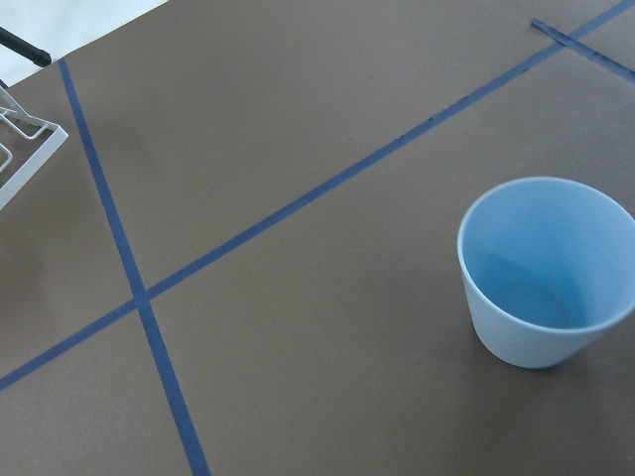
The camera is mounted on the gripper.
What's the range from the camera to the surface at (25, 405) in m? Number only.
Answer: 0.320
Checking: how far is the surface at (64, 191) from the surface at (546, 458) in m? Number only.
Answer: 0.435
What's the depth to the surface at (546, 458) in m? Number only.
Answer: 0.232
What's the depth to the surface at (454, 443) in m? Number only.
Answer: 0.245
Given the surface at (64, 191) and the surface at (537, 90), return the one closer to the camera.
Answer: surface at (537, 90)
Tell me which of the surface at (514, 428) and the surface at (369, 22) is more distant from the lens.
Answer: surface at (369, 22)
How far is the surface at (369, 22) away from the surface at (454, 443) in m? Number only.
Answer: 0.391
